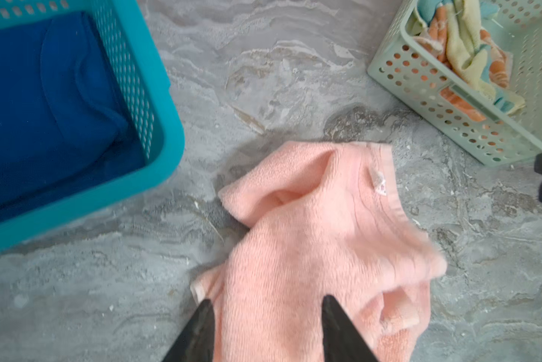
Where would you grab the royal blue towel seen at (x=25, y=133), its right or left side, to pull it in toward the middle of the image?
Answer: right
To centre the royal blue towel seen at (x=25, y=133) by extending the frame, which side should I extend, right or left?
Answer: left
